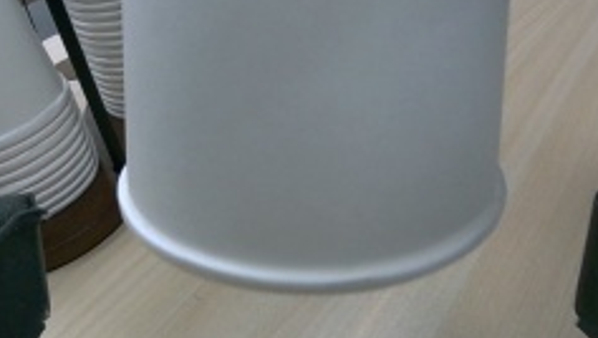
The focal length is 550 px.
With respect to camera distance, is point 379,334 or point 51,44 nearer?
point 379,334

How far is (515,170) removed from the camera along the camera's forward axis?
0.822ft

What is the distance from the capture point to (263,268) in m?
0.072

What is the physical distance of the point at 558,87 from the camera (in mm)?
301

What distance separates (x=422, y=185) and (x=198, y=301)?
0.158 meters

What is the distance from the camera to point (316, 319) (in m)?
0.198

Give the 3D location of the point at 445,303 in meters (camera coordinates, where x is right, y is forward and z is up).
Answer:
(0.052, 0.197, -0.048)

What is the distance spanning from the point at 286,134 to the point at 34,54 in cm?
19.9

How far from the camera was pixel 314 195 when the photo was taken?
68 mm

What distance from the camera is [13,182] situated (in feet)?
0.739

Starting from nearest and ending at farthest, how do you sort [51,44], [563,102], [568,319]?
[568,319] < [563,102] < [51,44]

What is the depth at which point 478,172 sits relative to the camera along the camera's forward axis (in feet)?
0.253

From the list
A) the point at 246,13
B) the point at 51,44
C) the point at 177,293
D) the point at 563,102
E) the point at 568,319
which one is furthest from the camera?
the point at 51,44

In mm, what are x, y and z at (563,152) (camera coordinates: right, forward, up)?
(120, 256, 7)

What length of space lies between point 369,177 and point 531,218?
0.181 metres

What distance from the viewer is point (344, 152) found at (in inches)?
2.59

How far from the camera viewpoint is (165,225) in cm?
7.6

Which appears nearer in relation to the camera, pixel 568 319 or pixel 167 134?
pixel 167 134

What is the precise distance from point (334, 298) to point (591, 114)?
0.168 meters

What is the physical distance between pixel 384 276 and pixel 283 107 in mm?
26

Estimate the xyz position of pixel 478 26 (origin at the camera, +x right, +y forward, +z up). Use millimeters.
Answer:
(22, 68, 17)

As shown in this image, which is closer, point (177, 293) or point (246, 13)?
point (246, 13)

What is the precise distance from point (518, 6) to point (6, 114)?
335mm
